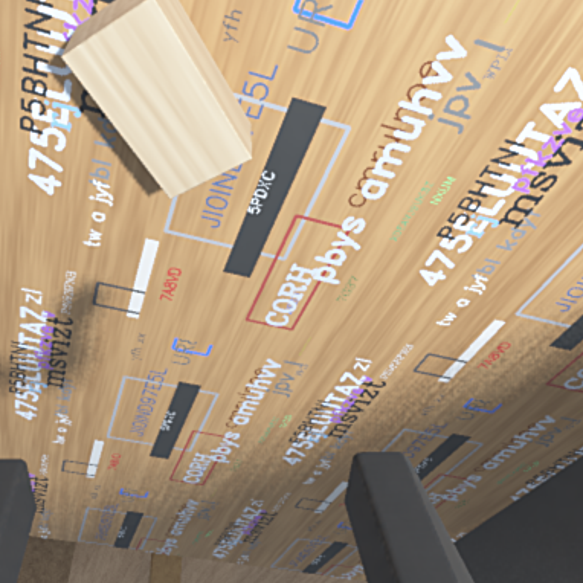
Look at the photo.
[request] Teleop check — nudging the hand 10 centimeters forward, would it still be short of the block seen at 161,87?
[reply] yes
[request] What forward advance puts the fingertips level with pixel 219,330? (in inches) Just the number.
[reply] 10.6
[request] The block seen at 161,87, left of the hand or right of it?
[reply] left
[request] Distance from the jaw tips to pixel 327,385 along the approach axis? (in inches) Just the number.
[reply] 11.0
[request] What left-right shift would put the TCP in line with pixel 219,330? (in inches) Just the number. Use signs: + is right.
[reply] 0.8
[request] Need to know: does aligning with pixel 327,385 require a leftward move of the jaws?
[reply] no
